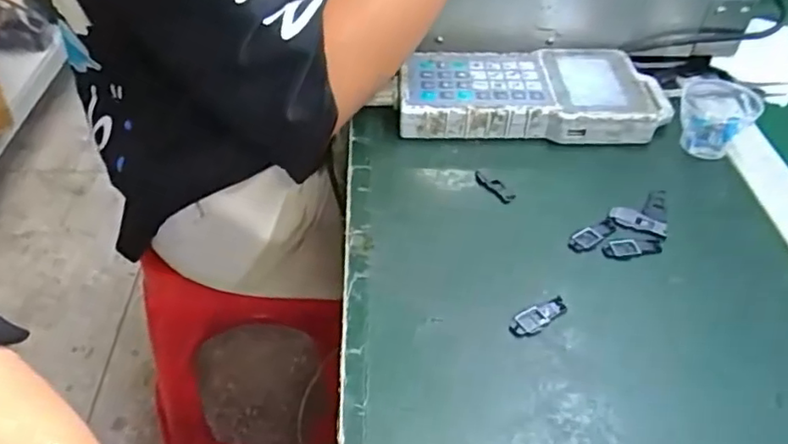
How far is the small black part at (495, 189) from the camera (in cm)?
47.2
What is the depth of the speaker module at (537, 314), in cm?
38.0
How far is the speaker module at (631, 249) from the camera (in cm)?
42.9
